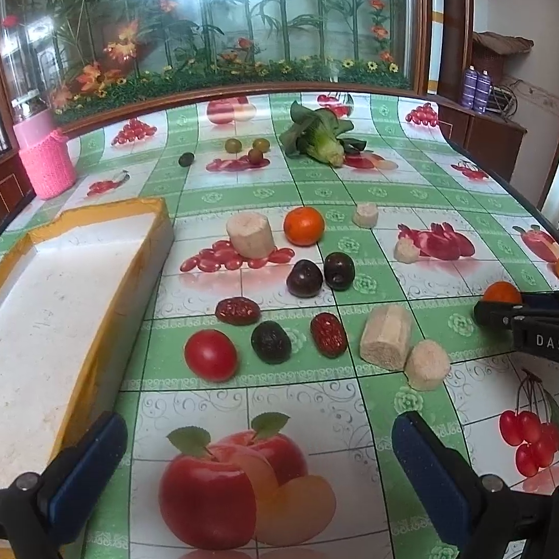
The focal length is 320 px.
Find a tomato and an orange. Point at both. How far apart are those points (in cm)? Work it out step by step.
Tomato: pixel (211, 354), depth ~ 17.6 cm
Orange: pixel (501, 291), depth ~ 19.1 cm
Offset in the image plane ~ 21.6 cm
Depth offset = 19.1 - 17.6 = 1.5 cm
Total distance = sqrt(offset in the image plane**2 + depth offset**2) = sqrt(21.6**2 + 1.5**2) = 21.7 cm
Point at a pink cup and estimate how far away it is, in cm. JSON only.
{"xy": [47, 164], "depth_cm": 36.8}
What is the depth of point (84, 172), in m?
0.463
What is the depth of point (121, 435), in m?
0.100
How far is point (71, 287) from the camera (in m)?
0.257
